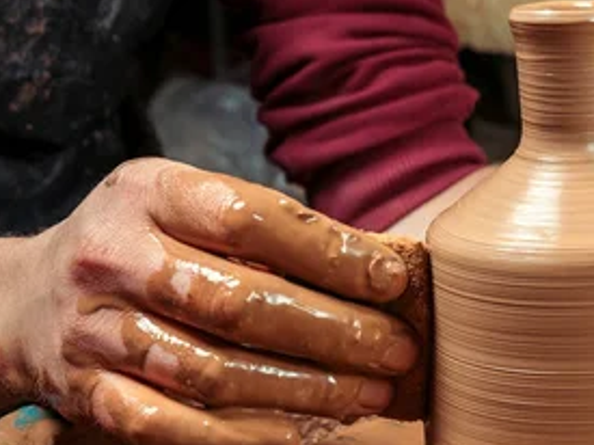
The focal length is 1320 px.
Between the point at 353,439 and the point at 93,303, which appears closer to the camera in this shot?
the point at 93,303

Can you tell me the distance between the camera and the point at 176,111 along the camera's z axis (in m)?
3.61

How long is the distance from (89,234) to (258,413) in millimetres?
190

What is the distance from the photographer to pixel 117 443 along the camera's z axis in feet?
4.24

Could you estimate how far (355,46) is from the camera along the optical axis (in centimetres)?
177

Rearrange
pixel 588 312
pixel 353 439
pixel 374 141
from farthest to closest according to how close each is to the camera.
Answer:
pixel 374 141 > pixel 353 439 > pixel 588 312

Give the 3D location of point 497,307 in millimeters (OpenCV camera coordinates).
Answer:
(153, 65, 995)

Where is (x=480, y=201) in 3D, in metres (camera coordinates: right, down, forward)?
(0.15, -0.02, 1.06)

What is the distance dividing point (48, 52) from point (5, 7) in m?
0.08

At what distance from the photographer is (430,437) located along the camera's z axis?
1080 millimetres

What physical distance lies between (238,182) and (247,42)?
3.03 ft

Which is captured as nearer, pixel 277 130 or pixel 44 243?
pixel 44 243

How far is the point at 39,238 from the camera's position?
3.76 feet

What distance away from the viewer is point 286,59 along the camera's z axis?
1.80m

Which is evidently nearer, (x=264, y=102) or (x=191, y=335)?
(x=191, y=335)

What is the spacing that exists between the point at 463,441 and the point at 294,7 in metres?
0.92

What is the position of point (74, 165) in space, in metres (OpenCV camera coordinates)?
(-0.29, -0.07, 1.79)

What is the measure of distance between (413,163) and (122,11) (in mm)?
412

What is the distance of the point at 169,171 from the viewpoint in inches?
41.1

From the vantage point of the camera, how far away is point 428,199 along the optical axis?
171cm

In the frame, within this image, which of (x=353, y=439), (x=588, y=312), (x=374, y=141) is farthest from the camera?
(x=374, y=141)

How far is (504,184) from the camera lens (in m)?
1.06

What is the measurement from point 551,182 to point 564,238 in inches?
2.5
